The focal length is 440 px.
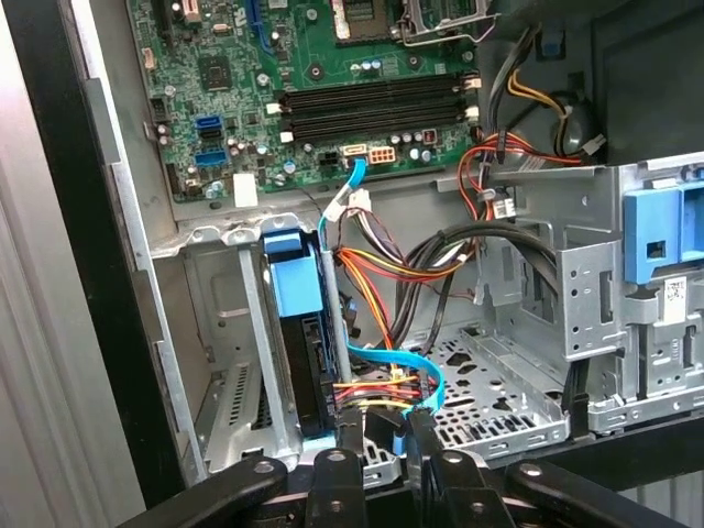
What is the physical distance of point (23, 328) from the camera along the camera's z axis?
1.118 ft

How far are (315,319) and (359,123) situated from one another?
0.587ft

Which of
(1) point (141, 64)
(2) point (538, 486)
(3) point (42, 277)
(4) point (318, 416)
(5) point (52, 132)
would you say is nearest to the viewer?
(2) point (538, 486)

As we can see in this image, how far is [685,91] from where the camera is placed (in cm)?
29.6

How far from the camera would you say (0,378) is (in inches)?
13.57

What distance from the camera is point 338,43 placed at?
1.052 ft

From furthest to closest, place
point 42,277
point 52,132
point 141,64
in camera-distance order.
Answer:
point 42,277, point 141,64, point 52,132

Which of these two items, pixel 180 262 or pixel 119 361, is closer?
pixel 119 361

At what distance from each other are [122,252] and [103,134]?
0.047 m

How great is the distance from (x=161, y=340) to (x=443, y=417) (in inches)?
6.84

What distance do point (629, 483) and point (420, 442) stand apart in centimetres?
18.8

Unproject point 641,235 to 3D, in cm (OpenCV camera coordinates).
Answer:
(14.4, -1.7, 21.5)

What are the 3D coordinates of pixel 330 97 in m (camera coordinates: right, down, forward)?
(-0.016, -0.129, 0.324)

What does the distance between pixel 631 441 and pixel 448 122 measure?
248mm

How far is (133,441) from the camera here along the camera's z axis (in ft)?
0.622

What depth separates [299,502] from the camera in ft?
0.331

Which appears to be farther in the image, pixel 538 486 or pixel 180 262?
pixel 180 262

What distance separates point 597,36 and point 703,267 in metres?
0.226

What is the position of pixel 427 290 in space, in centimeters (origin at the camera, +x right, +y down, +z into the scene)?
(6.6, 1.9, 38.3)

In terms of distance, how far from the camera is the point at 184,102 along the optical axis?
1.028 feet

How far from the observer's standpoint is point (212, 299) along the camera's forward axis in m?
0.357

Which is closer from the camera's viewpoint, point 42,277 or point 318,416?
point 318,416

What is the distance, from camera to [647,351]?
0.238 metres
